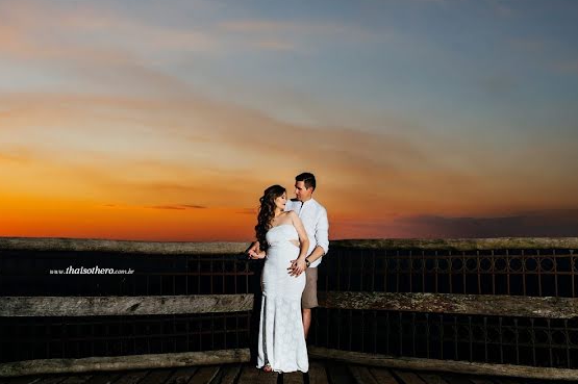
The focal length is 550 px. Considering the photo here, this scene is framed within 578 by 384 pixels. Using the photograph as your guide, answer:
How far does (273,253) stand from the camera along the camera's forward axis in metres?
6.35

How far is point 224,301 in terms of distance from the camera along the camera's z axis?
259 inches

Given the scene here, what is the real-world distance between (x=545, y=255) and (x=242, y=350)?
11.5 feet

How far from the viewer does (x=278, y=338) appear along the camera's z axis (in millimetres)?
6146

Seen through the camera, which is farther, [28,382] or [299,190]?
[299,190]

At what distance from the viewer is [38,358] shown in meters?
5.73

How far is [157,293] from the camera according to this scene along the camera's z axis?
20.7ft

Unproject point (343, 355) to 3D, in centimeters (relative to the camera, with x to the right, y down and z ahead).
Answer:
(62, 192, 666)

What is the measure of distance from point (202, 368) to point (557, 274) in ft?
12.7

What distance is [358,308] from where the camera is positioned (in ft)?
21.8

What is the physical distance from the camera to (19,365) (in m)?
5.54

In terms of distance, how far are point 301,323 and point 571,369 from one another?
2771 mm

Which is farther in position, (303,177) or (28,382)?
(303,177)

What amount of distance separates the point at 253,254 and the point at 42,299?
236 cm

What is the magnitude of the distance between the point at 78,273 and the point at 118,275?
1.57ft

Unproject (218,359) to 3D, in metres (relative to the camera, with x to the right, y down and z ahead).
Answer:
(-0.83, 1.92, 6.38)

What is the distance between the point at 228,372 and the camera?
20.0ft

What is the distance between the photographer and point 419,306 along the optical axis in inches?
253

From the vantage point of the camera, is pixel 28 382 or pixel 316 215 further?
pixel 316 215

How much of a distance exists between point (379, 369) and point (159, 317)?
2.56 meters

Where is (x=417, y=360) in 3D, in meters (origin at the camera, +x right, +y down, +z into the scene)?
(1.41, 1.87, 6.38)
